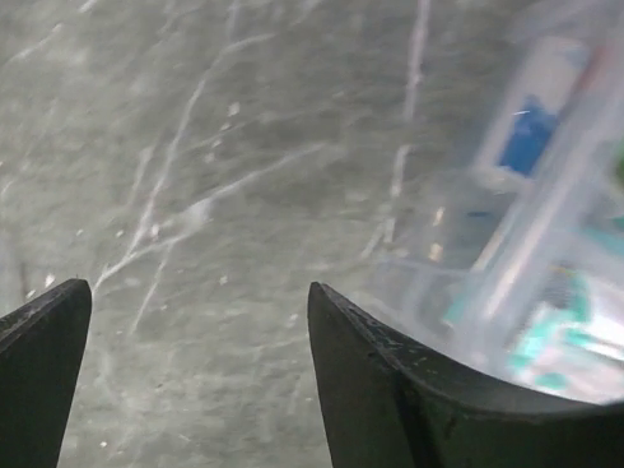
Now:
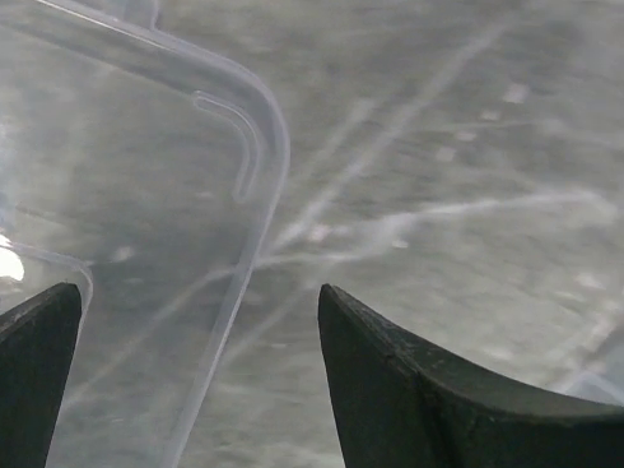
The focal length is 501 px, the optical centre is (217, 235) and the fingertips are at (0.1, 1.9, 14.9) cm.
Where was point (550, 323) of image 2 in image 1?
[346, 233]
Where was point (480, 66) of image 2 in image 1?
[204, 104]
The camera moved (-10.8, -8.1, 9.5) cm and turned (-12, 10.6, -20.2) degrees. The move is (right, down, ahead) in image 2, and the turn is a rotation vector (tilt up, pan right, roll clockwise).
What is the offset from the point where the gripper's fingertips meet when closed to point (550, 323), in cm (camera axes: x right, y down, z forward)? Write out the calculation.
Match in image 1: (346, 233)
Lens distortion: small
Corrected for the turn = (346, 233) rotated by (12, -10.6, 20.2) degrees = (264, 158)
Parallax in x = 264 − 550 = -286 px
Pixels from centre = 264 − 217 = 47 px
Depth = (focal length × move right − pixels from centre × move ahead) / parallax = (501 × (-10.8) − 47 × 9.5) / (-286) = (-5410.8 − 446.5) / (-286) = -5857.3 / (-286) = 20.5 cm
Right of the camera ≈ 13.8 cm
Down from the camera ≈ 3.6 cm
Offset = (right, down, depth) − fingertips = (13.8, 3.6, 20.5) − (0.1, 1.9, 14.9) = (13.7, 1.7, 5.6) cm
Between the fingers? no
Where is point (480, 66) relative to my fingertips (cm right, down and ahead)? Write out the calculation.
Match in image 1: (204, 104)
Lens distortion: small
Corrected for the turn = (204, 104) rotated by (12, -10.6, 20.2) degrees = (177, -30)
Parallax in x = 177 − 480 = -303 px
Pixels from centre = 177 − 217 = -40 px
Depth = (focal length × move right − pixels from centre × move ahead) / parallax = (501 × (-10.8) − (-40) × 9.5) / (-303) = (-5410.8 − (-380)) / (-303) = -5030.8 / (-303) = 16.6 cm
Right of the camera = (x − centre x) × depth / focal length = (480 − 217) × 16.6 / 501 = 8.7 cm
Down from the camera = (y − centre y) × depth / focal length = (66 − 235) × 16.6 / 501 = -5.6 cm
Offset = (right, down, depth) − fingertips = (8.7, -5.6, 16.6) − (0.1, 1.9, 14.9) = (8.6, -7.5, 1.7) cm
Between the fingers? no
